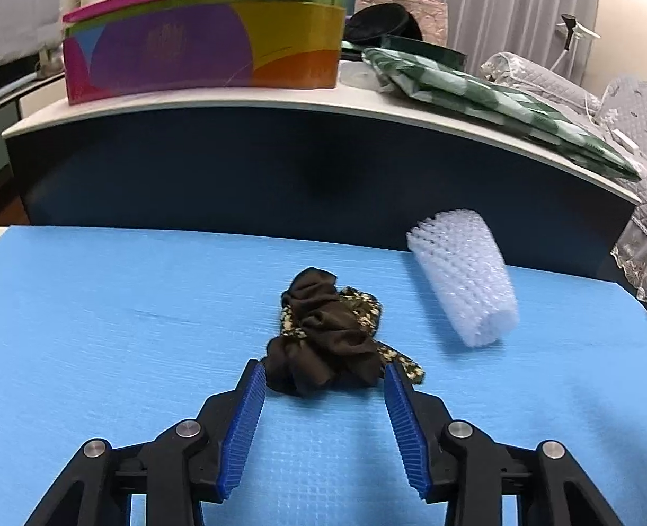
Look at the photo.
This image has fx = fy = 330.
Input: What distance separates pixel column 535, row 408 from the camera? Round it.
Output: 0.15 m
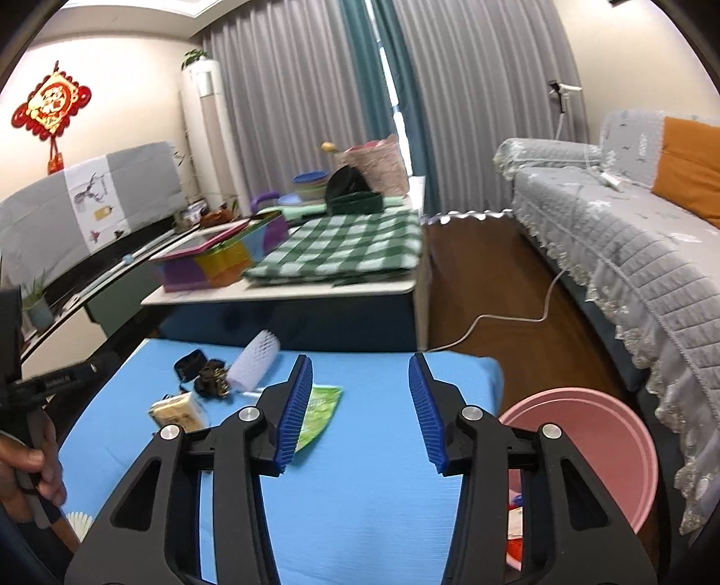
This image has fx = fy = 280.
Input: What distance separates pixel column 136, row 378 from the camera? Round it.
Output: 0.40 m
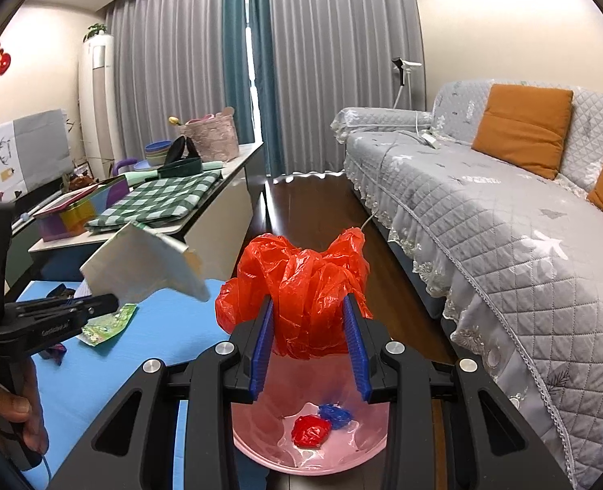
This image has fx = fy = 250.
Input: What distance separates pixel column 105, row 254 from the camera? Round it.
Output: 0.17 m
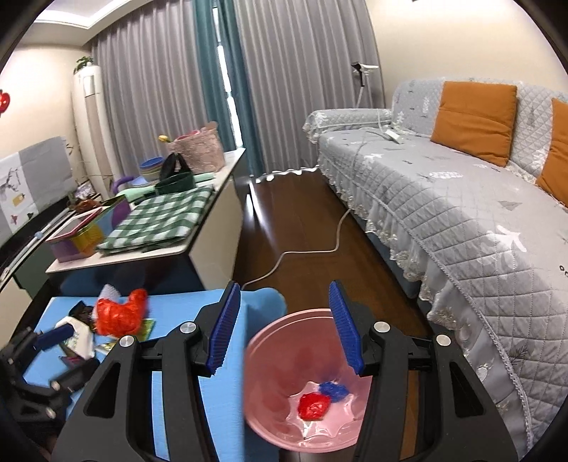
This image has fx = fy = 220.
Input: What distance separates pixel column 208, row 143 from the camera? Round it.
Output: 0.79 m
